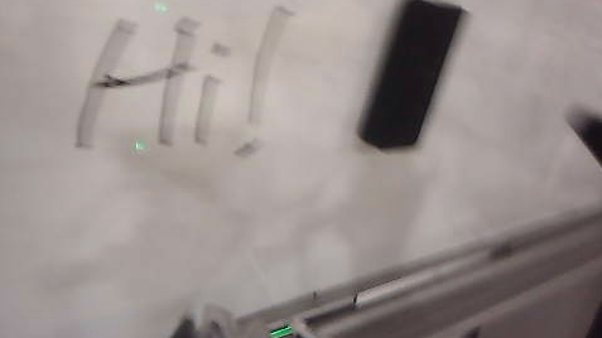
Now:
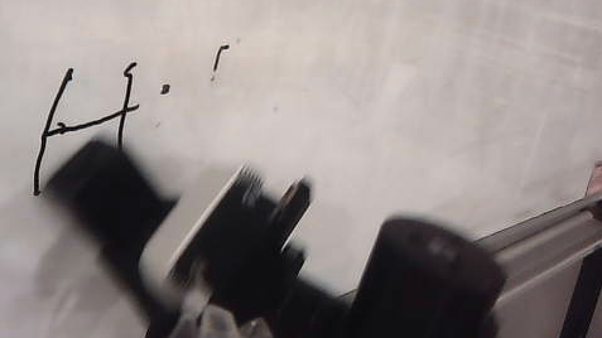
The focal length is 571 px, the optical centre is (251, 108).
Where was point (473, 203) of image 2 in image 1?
[515, 200]
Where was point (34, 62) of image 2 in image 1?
[86, 8]
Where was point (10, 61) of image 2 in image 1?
[62, 5]
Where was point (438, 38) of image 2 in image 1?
[500, 22]
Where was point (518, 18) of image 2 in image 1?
[585, 8]
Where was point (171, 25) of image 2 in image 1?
out of view
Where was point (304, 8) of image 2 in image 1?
out of view
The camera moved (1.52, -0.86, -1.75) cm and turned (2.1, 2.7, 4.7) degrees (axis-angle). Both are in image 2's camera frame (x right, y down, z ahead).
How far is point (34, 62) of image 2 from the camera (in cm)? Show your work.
Match in image 1: (86, 8)
Lens distortion: small
Corrected for the turn = (86, 8) rotated by (-2.1, -2.7, -4.7) degrees = (51, 43)
Shift in y = 43 - 62 = -19 px
Pixels from centre = 43 - 108 = -65 px
Depth = (focal length * move down - pixels from centre * move ahead) / shift = (571 * (-0.86) - (-65) * (-1.75)) / (-19) = (-491.06 - 113.75) / (-19) = -604.81 / (-19) = 31.8 cm
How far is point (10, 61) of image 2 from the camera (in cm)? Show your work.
Match in image 1: (62, 5)
Lens distortion: small
Corrected for the turn = (62, 5) rotated by (-2.1, -2.7, -4.7) degrees = (26, 42)
Shift in y = 42 - 61 = -19 px
Pixels from centre = 42 - 108 = -66 px
Depth = (focal length * move down - pixels from centre * move ahead) / shift = (571 * (-0.86) - (-66) * (-1.75)) / (-19) = (-491.06 - 115.5) / (-19) = -606.56 / (-19) = 31.9 cm
